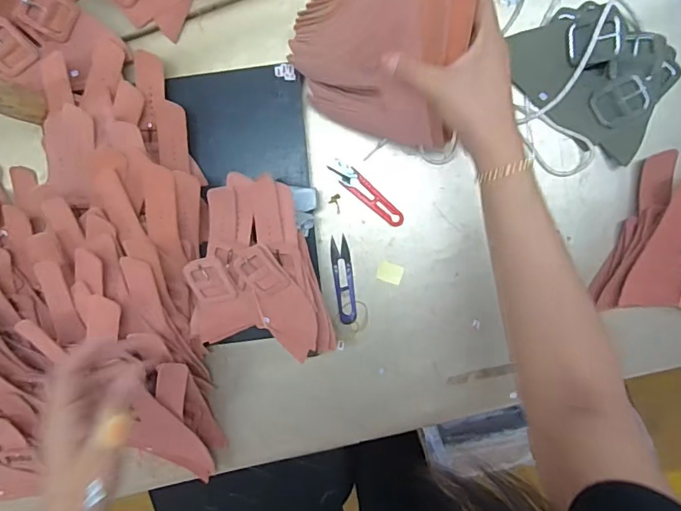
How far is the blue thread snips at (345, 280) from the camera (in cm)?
56.6
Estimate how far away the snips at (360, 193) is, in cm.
55.3
